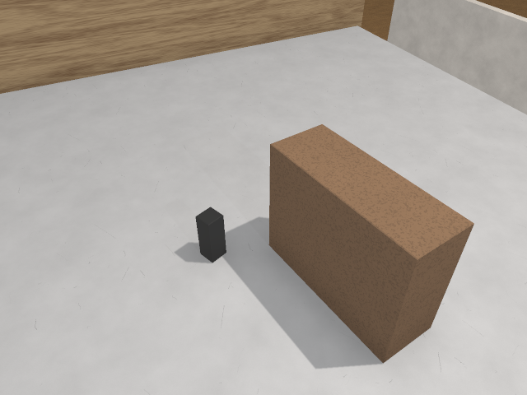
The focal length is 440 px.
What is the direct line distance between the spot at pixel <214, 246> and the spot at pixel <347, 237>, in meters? About 0.18 m
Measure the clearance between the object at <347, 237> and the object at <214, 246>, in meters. About 0.05 m
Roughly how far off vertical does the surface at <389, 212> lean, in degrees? About 90 degrees
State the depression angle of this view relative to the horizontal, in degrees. About 40 degrees
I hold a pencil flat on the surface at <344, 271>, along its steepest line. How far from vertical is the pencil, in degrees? About 0 degrees
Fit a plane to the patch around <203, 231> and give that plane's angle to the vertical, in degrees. About 0 degrees
